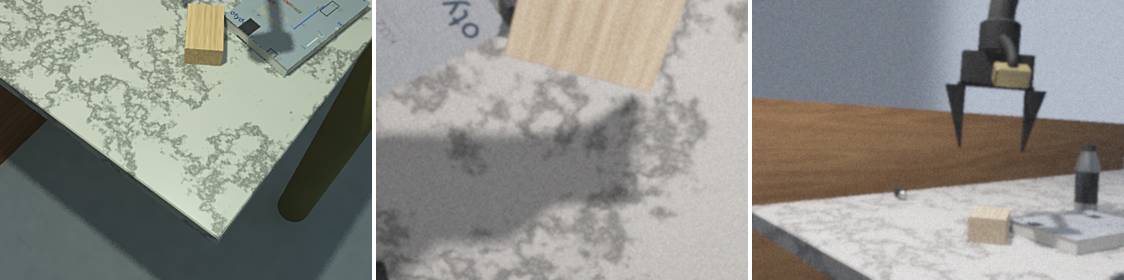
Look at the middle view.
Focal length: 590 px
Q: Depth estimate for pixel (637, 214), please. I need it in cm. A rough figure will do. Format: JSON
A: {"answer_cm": 28}
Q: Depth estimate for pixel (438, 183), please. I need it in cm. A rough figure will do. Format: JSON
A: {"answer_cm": 27}
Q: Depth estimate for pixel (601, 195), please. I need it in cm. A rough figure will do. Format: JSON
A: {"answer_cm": 27}
